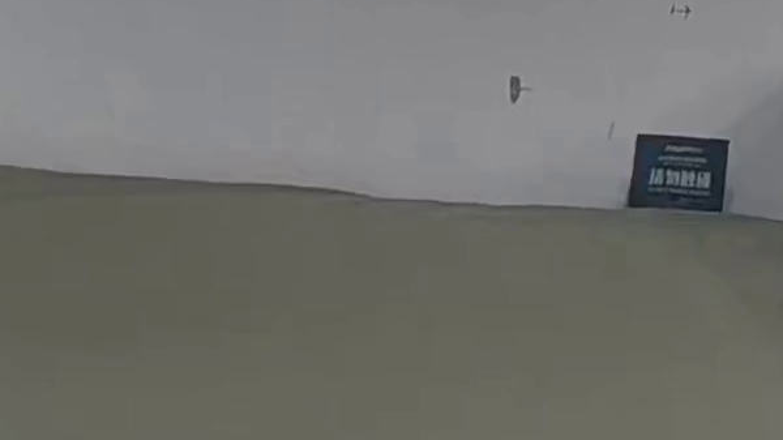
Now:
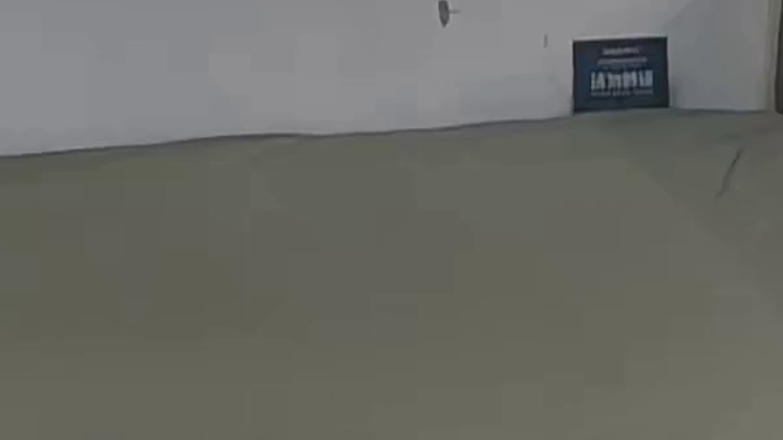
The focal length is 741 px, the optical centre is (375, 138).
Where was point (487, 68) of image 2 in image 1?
[549, 150]
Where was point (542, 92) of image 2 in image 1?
[602, 181]
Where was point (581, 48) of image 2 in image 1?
[644, 142]
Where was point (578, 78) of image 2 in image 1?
[637, 172]
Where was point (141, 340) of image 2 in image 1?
[194, 397]
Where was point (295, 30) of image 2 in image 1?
[362, 86]
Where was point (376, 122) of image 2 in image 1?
[430, 188]
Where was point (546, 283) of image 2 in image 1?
[610, 386]
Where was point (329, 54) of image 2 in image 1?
[393, 114]
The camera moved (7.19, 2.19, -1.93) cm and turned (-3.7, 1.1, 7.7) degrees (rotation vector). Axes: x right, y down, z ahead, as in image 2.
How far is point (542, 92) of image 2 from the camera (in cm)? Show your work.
Match in image 1: (602, 181)
Lens distortion: small
Without the rotation = (602, 181) rotated by (3.7, -1.1, -7.7) degrees = (587, 103)
Shift in x = 587 - 542 = 45 px
Pixels from centre = 587 - 375 = 212 px
Depth = (focal length * move right - pixels from centre * move ahead) / shift = (741 * 7.19 - 212 * (-1.93)) / 45 = (5327.79 - (-409.16)) / 45 = 5736.95 / 45 = 127.5 cm
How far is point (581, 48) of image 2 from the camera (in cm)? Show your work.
Match in image 1: (644, 142)
Lens distortion: too large to triangulate
Depth: about 123.4 cm
